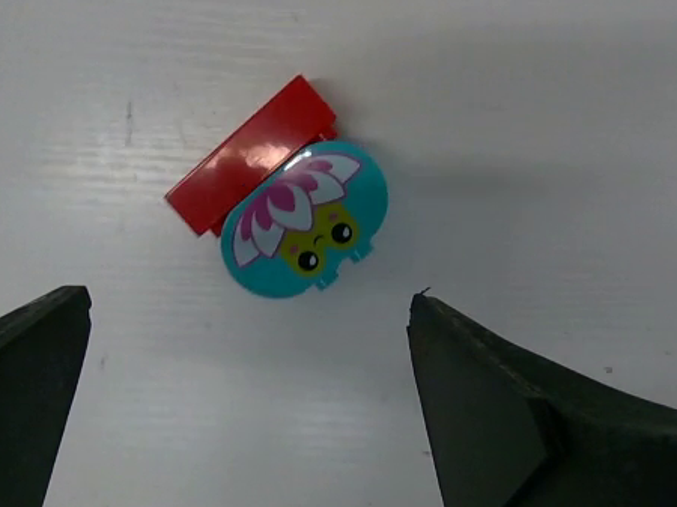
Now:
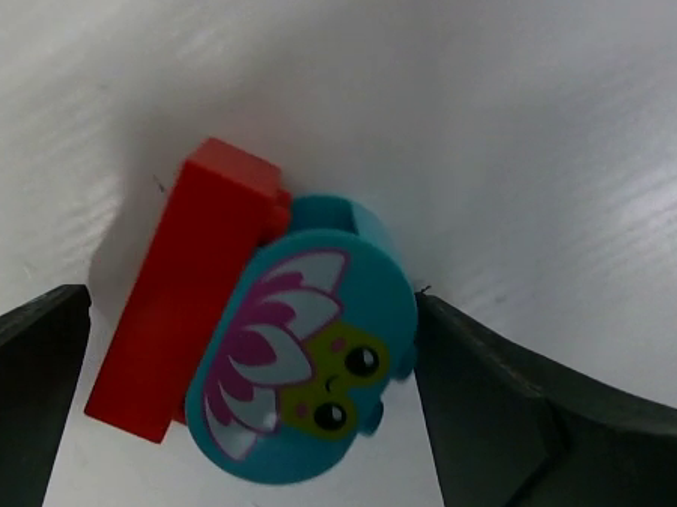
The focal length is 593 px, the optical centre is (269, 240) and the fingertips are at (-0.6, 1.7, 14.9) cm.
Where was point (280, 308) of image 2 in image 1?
[310, 180]
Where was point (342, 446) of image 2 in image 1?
[304, 283]
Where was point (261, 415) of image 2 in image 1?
[268, 243]
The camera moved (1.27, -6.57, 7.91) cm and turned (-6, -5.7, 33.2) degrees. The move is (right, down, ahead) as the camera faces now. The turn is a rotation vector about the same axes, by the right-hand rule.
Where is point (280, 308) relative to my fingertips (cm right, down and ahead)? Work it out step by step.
In image 1: (310, 180)
Lens distortion: small
Without the rotation = (310, 180) rotated by (6, 5.7, -33.2) degrees = (309, 89)
Shift in y = 89 - 308 = -219 px
Pixels from centre = 89 - 240 = -151 px
Depth = (focal length * move down - pixels from centre * move ahead) / shift = (593 * (-6.57) - (-151) * 7.91) / (-219) = (-3896.01 - (-1194.41)) / (-219) = -2701.6 / (-219) = 12.3 cm
Right of the camera = (x - centre x) * depth / focal length = (280 - 269) * 12.3 / 593 = 0.2 cm
Down from the camera = (y - centre y) * depth / focal length = (308 - 240) * 12.3 / 593 = 1.4 cm
Offset = (right, down, depth) - fingertips = (0.2, 1.4, 12.3) - (-0.6, 1.7, 14.9) = (0.8, -0.3, -2.6) cm
Between the fingers? no
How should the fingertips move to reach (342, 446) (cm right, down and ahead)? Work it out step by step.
In image 1: (304, 283)
Lens distortion: small
Without the rotation = (304, 283) rotated by (6, 5.7, -33.2) degrees = (361, 181)
Shift in y = 181 - 446 = -265 px
Pixels from centre = 181 - 240 = -59 px
Depth = (focal length * move down - pixels from centre * move ahead) / shift = (593 * (-6.57) - (-59) * 7.91) / (-265) = (-3896.01 - (-466.69)) / (-265) = -3429.32 / (-265) = 12.9 cm
Right of the camera = (x - centre x) * depth / focal length = (342 - 269) * 12.9 / 593 = 1.6 cm
Down from the camera = (y - centre y) * depth / focal length = (446 - 240) * 12.9 / 593 = 4.5 cm
Offset = (right, down, depth) - fingertips = (1.6, 4.5, 12.9) - (-0.6, 1.7, 14.9) = (2.2, 2.8, -2.0) cm
Between the fingers? maybe
